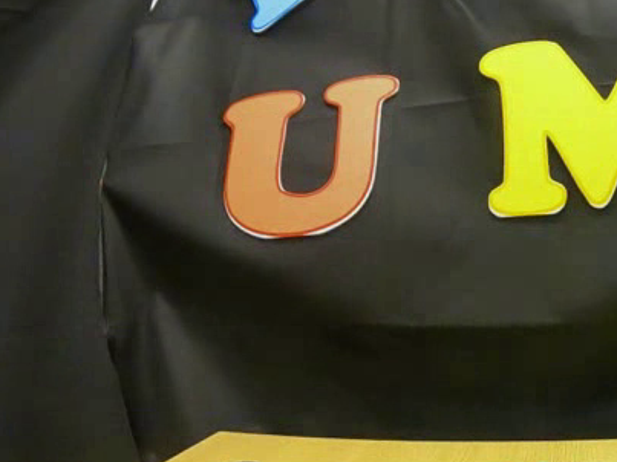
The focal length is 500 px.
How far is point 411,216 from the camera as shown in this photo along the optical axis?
0.697m

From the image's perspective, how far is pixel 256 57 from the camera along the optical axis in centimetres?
88.3

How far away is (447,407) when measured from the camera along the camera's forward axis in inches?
25.32

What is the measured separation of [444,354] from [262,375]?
1.056ft

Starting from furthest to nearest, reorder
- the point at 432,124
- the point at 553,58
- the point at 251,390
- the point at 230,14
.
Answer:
the point at 230,14 → the point at 251,390 → the point at 432,124 → the point at 553,58

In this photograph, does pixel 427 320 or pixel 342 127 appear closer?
pixel 427 320

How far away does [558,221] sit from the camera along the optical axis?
0.589 meters

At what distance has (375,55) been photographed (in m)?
0.777

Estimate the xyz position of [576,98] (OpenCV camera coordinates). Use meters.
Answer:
(0.334, -0.221, 0.578)

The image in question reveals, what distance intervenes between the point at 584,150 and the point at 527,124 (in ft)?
0.298

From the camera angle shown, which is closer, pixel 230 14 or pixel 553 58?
pixel 553 58

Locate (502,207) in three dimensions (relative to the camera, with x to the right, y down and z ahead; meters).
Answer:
(0.260, -0.041, 0.633)

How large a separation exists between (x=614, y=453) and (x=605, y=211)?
0.363 meters

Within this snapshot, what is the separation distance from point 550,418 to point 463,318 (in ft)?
0.672

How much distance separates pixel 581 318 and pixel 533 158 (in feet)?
0.851

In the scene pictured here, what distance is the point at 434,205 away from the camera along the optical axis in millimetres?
684

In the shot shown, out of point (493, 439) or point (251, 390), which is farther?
point (251, 390)

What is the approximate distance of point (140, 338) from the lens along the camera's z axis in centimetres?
89.3

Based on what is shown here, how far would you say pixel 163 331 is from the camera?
89.4 cm

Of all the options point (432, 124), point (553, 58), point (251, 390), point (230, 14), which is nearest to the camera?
point (553, 58)

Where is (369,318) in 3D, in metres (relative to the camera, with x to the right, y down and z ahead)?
(0.088, 0.144, 0.701)

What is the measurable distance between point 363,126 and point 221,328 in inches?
17.26

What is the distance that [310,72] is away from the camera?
2.705 ft
